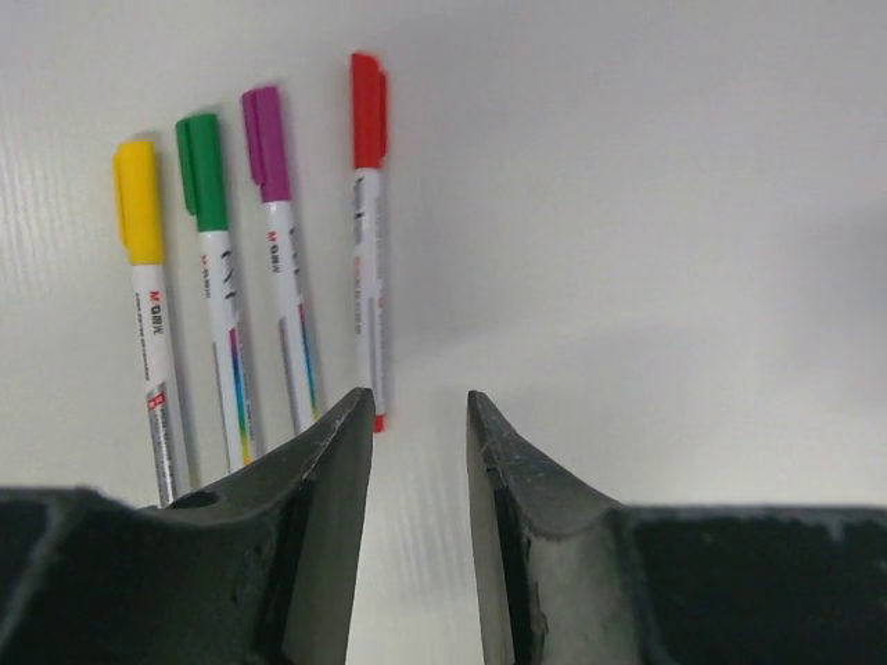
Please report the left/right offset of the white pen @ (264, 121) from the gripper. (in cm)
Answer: Left by 6.5 centimeters.
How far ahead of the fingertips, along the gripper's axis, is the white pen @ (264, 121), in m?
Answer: 0.098 meters.
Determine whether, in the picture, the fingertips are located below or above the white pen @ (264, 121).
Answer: Below.
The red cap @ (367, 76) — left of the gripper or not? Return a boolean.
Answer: True
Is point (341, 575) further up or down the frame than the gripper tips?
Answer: Down.
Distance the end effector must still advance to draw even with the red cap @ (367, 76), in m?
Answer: 0.118 meters.
